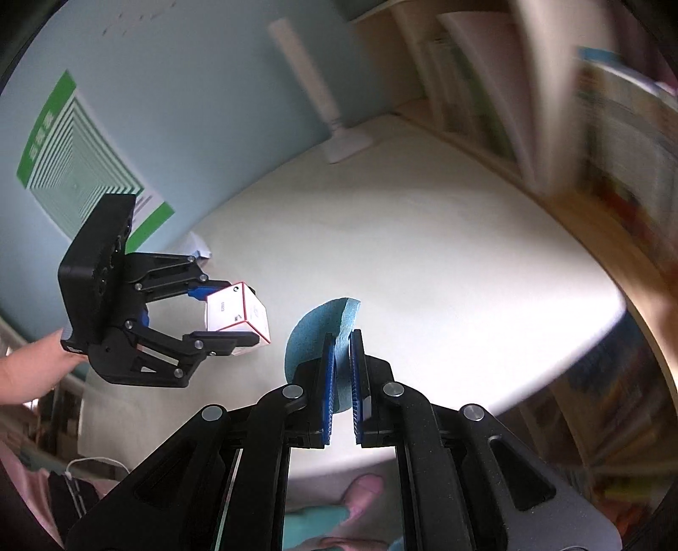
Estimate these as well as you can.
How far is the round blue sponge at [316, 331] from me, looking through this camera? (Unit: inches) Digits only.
6.2
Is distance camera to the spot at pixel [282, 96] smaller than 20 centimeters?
No.
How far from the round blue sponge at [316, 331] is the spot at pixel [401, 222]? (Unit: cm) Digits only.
21.1
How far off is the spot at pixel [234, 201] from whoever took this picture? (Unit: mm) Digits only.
635
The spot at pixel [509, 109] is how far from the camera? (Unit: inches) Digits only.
8.0
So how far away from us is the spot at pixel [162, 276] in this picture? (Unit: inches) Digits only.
7.7
